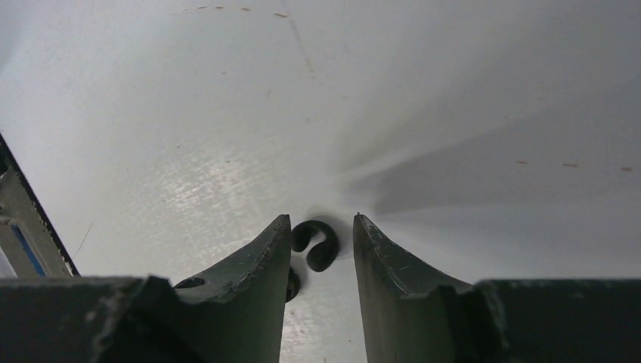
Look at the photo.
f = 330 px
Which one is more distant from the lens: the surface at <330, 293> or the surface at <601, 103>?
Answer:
surface at <330, 293>
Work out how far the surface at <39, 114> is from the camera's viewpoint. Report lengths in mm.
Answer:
253
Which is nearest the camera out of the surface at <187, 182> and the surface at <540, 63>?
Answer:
surface at <540, 63>
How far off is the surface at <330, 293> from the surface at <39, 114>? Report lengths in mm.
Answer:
265
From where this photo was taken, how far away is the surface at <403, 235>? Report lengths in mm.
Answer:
150
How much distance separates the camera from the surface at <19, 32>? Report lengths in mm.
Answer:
231
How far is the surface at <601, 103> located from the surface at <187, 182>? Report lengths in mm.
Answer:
202
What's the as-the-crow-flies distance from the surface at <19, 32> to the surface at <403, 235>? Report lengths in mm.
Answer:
297
